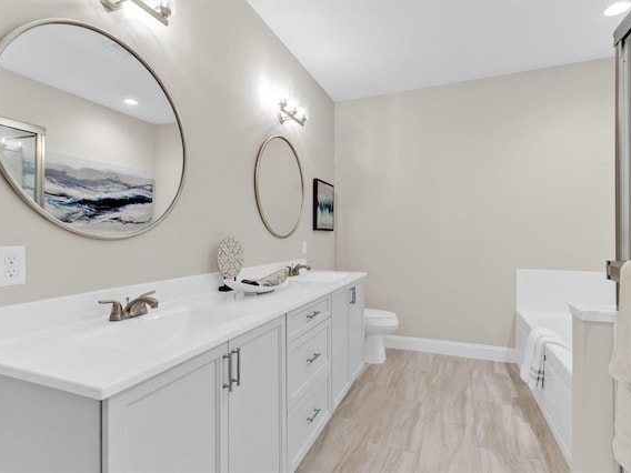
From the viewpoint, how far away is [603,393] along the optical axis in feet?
4.14

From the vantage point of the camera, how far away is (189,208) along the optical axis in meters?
1.75

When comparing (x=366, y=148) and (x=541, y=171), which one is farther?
(x=366, y=148)

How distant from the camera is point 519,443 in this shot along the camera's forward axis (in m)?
1.97

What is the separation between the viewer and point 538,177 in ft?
10.3

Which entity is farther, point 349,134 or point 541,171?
point 349,134

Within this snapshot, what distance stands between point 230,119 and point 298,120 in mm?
852

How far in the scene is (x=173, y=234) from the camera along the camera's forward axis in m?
1.65

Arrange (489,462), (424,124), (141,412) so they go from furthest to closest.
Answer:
(424,124)
(489,462)
(141,412)

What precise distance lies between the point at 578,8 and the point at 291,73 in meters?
2.06

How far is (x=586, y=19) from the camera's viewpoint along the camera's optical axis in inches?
95.9

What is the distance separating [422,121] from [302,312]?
2.65 metres

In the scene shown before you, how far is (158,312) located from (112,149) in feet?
2.25

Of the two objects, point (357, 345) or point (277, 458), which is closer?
point (277, 458)

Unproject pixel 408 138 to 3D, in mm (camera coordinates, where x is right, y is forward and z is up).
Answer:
(967, 3582, 1027)

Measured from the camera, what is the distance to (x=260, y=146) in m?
2.39

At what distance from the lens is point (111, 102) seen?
1.38 m

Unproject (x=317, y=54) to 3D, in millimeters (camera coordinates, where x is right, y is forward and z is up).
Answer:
(13, 2900, 1535)

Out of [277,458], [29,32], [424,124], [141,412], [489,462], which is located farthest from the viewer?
[424,124]

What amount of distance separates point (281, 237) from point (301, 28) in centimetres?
155

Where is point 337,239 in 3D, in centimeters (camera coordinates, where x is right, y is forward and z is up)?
(24, 387, -3)

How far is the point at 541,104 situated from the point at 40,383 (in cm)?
387

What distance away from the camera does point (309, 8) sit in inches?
90.8
